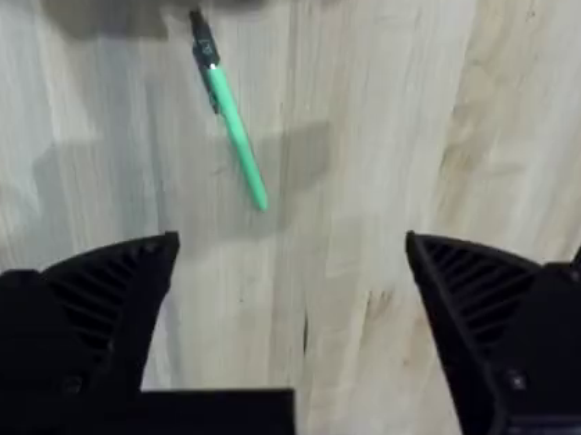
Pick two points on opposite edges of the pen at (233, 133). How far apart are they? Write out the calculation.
True size ≈ 14.2 cm
Opposite edges: (191, 11), (260, 209)
Size in pixels = √((260 - 191)² + (209 - 11)²) = 210 px
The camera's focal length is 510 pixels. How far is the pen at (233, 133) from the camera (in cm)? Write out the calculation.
Distance = focal length × true size / size in pixels = 510 × 14.2 / 210 = 34.5 cm
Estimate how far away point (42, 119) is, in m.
0.303
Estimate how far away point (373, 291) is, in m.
0.460
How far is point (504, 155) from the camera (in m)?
0.431
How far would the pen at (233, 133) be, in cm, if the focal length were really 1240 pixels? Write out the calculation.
Distance = focal length × true size / size in pixels = 1240 × 14.2 / 210 = 83.8 cm
